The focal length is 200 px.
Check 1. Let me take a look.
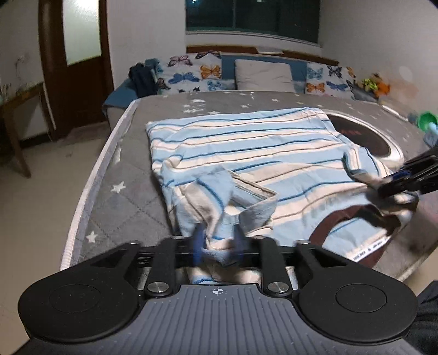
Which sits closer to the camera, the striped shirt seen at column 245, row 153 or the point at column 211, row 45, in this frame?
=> the striped shirt seen at column 245, row 153
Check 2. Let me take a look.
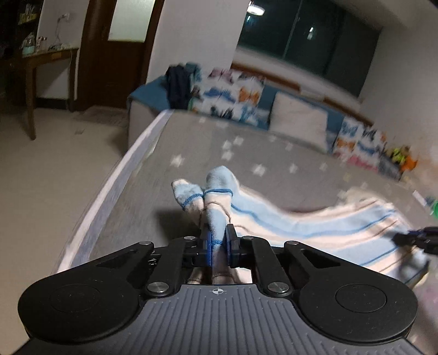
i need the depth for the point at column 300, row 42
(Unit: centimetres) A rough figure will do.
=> 213 centimeters
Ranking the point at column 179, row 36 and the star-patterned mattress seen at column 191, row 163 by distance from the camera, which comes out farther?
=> the point at column 179, row 36
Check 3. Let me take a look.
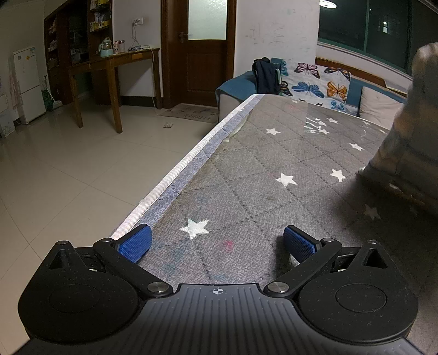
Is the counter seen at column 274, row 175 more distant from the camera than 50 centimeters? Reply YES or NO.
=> NO
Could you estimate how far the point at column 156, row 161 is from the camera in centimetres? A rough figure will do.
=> 148 centimeters
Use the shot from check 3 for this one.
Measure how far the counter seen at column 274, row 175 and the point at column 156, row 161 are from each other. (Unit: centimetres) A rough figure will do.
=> 137 centimeters
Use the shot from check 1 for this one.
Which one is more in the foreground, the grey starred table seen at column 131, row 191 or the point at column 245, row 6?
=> the grey starred table seen at column 131, row 191
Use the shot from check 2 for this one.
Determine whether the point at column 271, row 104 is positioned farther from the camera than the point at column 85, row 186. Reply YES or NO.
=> YES
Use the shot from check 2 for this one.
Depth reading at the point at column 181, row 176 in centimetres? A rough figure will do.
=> 31 centimeters
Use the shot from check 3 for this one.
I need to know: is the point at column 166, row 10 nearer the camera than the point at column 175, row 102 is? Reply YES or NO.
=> YES
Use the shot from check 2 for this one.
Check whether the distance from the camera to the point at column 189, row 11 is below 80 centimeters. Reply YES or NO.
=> NO
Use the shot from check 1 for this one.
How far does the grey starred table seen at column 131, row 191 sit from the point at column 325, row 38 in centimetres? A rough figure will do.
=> 344 centimeters
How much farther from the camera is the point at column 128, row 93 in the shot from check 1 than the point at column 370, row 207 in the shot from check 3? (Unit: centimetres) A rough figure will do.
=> 105 centimeters
